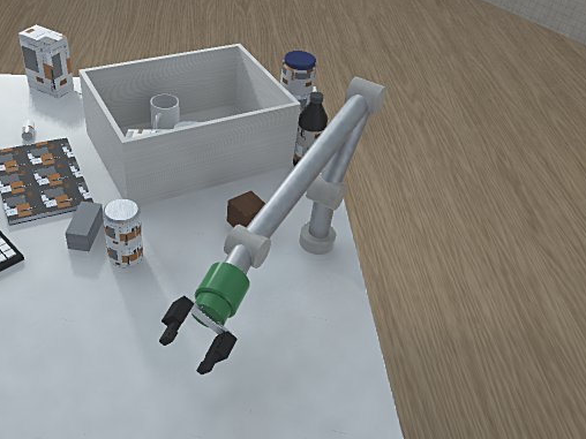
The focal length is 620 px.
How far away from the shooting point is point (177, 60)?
1459mm

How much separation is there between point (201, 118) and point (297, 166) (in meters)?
0.569

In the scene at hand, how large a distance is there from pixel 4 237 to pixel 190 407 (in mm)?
513

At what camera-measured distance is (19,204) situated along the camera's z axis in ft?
4.083

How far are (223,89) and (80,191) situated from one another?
1.584 ft

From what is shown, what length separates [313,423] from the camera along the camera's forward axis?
97.3 cm

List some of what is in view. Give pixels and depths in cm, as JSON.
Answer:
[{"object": "cube", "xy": [243, 209], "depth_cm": 124.0}, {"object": "box", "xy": [46, 61], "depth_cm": 150.6}, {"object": "jar", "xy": [299, 75], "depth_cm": 157.9}]

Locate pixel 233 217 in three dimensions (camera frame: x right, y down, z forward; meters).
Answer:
(-0.121, -0.005, 1.264)

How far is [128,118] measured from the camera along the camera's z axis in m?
1.491

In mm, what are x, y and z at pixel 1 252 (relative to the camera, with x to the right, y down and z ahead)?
(-545, 62, 1141)

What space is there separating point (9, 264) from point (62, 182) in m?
0.244

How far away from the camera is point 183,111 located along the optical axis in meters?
1.563

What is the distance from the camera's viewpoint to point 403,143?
282.7cm

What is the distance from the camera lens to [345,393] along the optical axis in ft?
3.348

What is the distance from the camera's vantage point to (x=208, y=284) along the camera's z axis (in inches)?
36.73

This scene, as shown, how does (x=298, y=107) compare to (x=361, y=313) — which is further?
(x=298, y=107)
